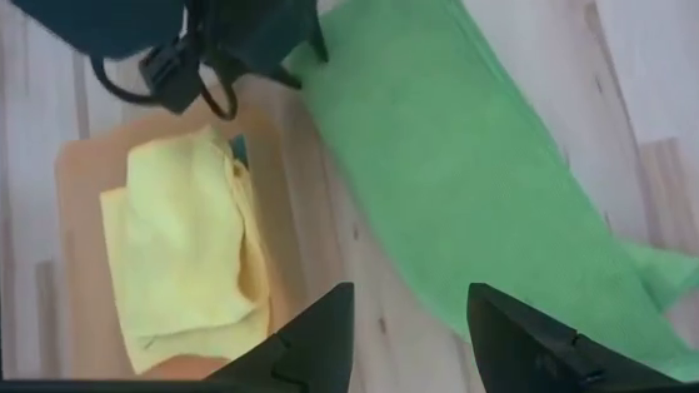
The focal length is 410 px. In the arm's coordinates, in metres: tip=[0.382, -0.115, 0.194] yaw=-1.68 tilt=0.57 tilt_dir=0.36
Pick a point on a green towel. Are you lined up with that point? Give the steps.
Green towel: at (484, 217)
Going straight down, the gripper lands at: (463, 289)
Error right in the picture ≈ 0.017 m
Error up in the picture ≈ 0.053 m
Picture right, in the arm's axes = (cos(yaw), sin(yaw)) = (cos(-1.68), sin(-1.68)) = (-0.109, -0.994)
Picture up, in the arm's axes = (-sin(yaw), cos(yaw)) = (0.994, -0.109)
Move = error right · picture right + error up · picture up = 0.017 · (-0.109, -0.994) + 0.053 · (0.994, -0.109) = (0.051, -0.023) m
Goal = tip + move = (0.382, -0.115) + (0.051, -0.023) = (0.433, -0.138) m
Length of the move = √(0.051² + (-0.023)²) = 0.056 m
Lined up (within 0.02 m)? 0.056 ≥ 0.02, so no
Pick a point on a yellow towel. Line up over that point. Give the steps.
Yellow towel: at (189, 274)
Going straight down, the gripper lands at: (463, 289)
Error right in the picture ≈ -0.204 m
Error up in the picture ≈ 0.011 m
Picture right, in the arm's axes = (cos(yaw), sin(yaw)) = (cos(-1.68), sin(-1.68)) = (-0.109, -0.994)
Picture up, in the arm's axes = (-sin(yaw), cos(yaw)) = (0.994, -0.109)
Move = error right · picture right + error up · picture up = -0.204 · (-0.109, -0.994) + 0.011 · (0.994, -0.109) = (0.033, 0.202) m
Goal = tip + move = (0.382, -0.115) + (0.033, 0.202) = (0.415, 0.087) m
Length of the move = √(0.033² + 0.202²) = 0.205 m
Already lined up (within 0.02 m)? 0.205 ≥ 0.02, so no
